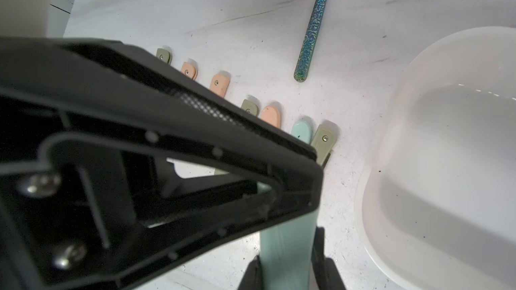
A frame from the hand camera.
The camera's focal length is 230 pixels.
- required TCP move to reach the iridescent spoon located at (317, 16): 2.6 centimeters right, 9.4 centimeters up, 21.2 centimeters forward
- the mint fruit knife located at (284, 278) lateral offset from jaws: 0.3 centimeters left
